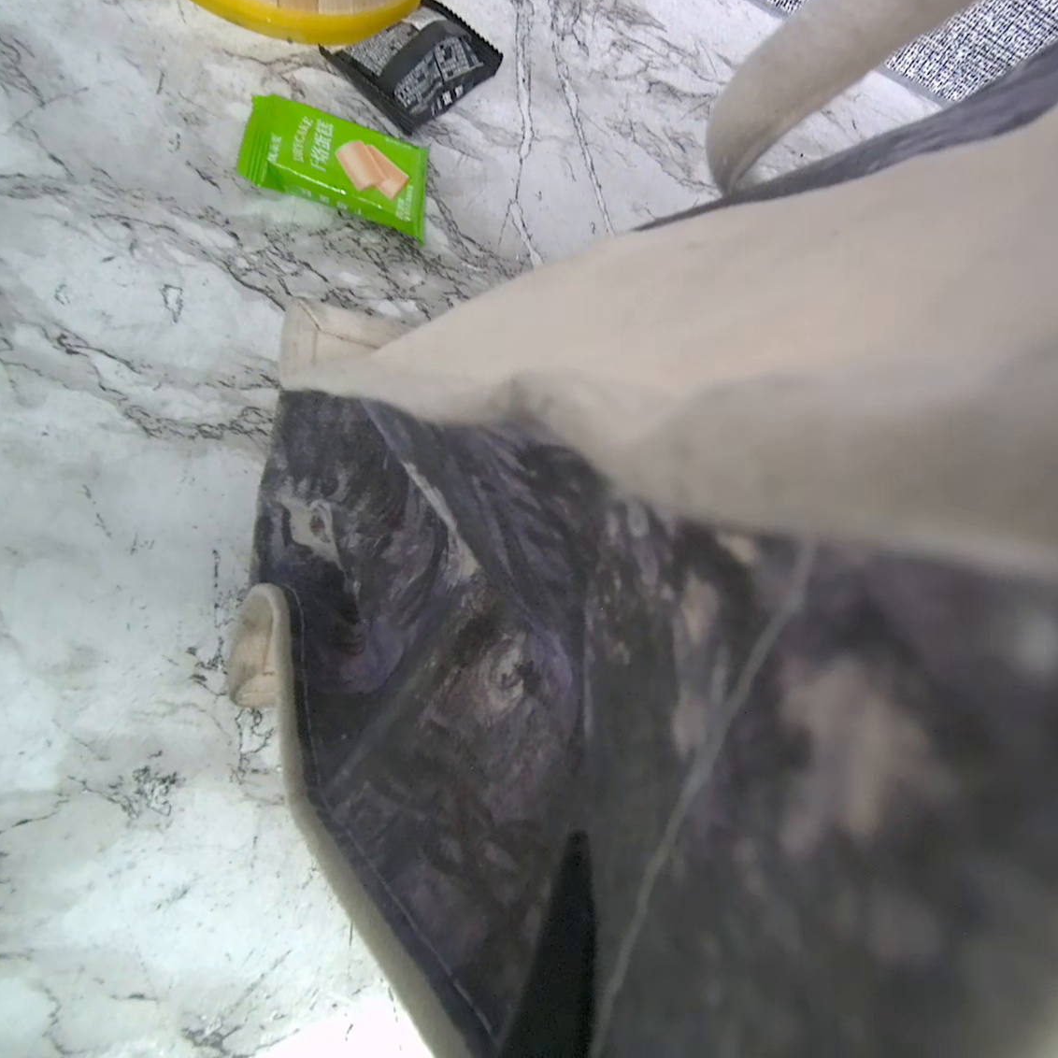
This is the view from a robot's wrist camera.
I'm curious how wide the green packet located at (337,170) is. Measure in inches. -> 1.6 inches
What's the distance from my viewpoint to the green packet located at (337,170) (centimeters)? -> 29.0 centimeters
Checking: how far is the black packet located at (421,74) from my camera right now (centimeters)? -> 31.3 centimeters
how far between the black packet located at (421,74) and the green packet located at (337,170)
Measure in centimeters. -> 6.9 centimeters
